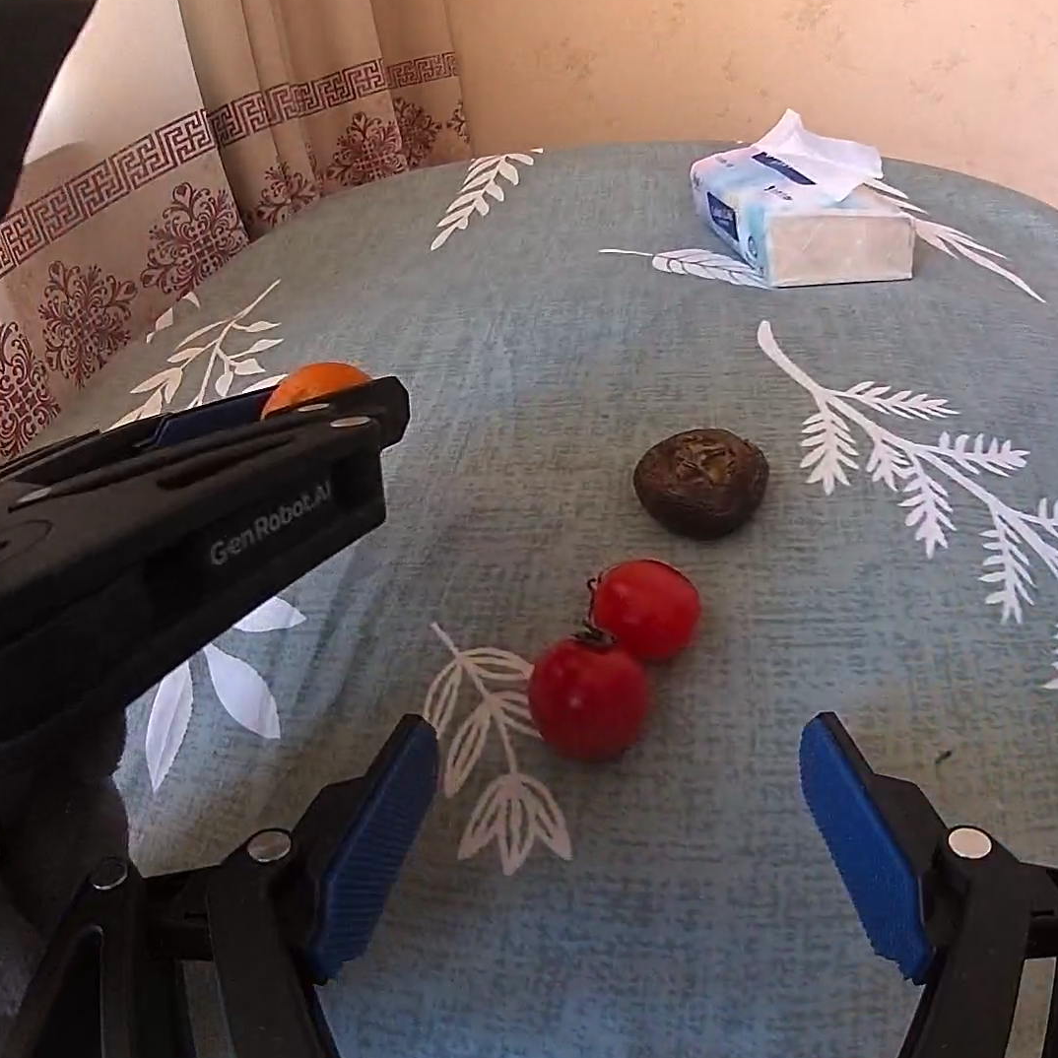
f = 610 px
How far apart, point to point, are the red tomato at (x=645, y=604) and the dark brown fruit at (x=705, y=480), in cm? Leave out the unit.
4.7
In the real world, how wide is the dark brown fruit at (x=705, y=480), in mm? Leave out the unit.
36
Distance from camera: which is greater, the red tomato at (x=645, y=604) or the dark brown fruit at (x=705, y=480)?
dark brown fruit
